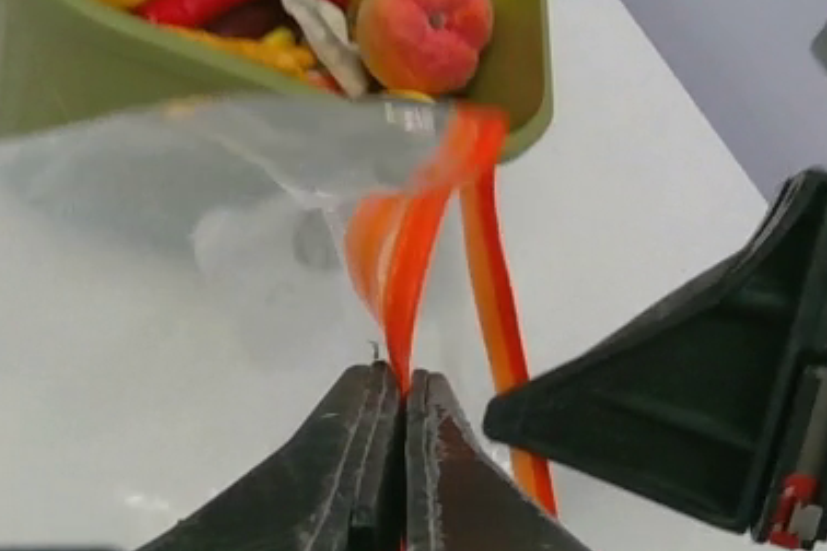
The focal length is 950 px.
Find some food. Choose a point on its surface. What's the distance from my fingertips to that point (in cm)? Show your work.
Where the fingertips would meet: pixel (404, 386), depth ≈ 14.9 cm
Food: pixel (425, 12), depth ≈ 51.9 cm
Forward = object depth − fingertip depth = 51.9 − 14.9 = 37.0 cm
Right of the fingertips ≈ 0.0 cm
Down from the fingertips ≈ -16.4 cm
Total distance = √(forward² + right² + down²) = √(37.0² + 0.0² + (-16.4)²) = 40.5 cm
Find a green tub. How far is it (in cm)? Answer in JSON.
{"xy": [77, 62], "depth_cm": 39.0}
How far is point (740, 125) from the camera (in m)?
0.861
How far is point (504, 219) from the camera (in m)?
0.664
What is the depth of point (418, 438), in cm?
11.2
